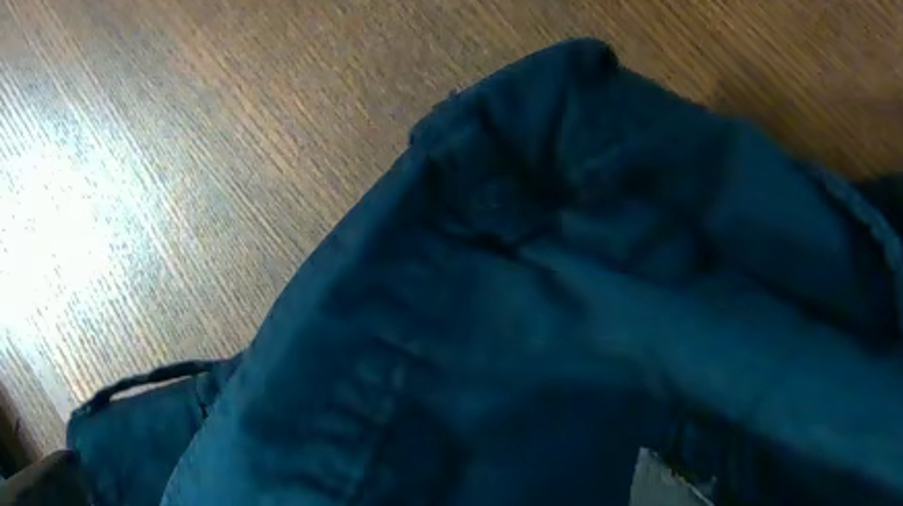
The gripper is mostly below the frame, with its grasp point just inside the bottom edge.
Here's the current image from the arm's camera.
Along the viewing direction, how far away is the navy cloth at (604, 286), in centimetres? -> 16.8 centimetres.
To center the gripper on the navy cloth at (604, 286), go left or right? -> Right.
